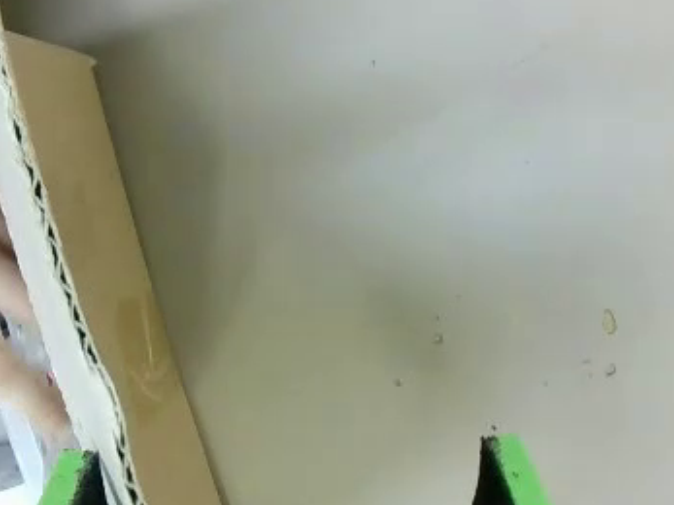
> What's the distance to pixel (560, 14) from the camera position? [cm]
About 28.0cm
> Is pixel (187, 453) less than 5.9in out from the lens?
Nope
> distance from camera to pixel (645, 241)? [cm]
About 28.8cm
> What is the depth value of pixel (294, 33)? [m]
About 0.290m
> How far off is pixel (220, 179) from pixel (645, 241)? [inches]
About 7.4in
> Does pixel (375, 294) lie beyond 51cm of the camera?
Nope
